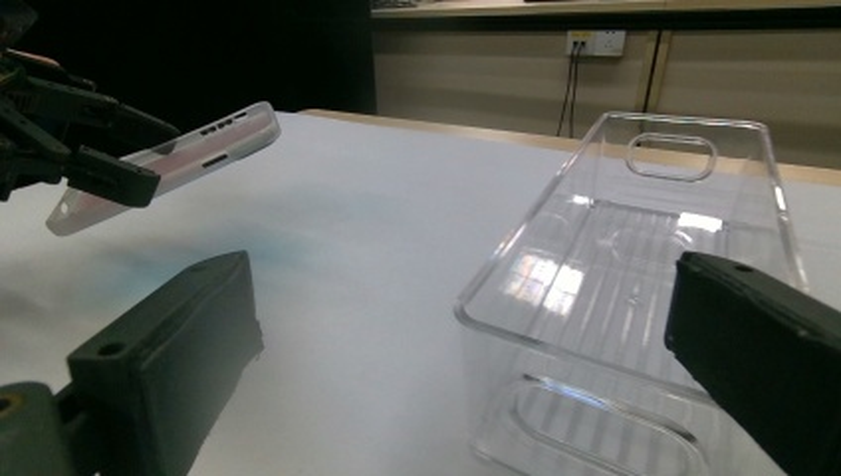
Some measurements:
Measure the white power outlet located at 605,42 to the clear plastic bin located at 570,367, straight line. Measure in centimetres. approx. 144.3 cm
